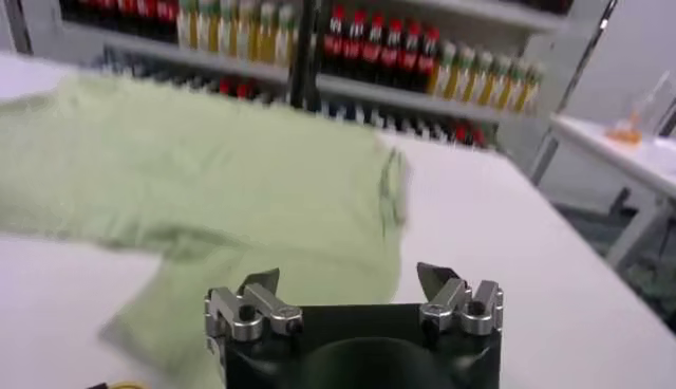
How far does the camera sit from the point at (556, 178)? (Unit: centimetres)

Somewhere near 222.1 centimetres.

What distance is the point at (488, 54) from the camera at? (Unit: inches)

Looks like 51.6 inches.

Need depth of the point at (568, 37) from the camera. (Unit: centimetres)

Depth: 134.5 centimetres.

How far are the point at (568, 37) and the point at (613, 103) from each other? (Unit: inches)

About 36.8 inches apart.

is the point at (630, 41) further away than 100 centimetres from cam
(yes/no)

Yes.

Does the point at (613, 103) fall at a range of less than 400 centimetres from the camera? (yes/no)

Yes.

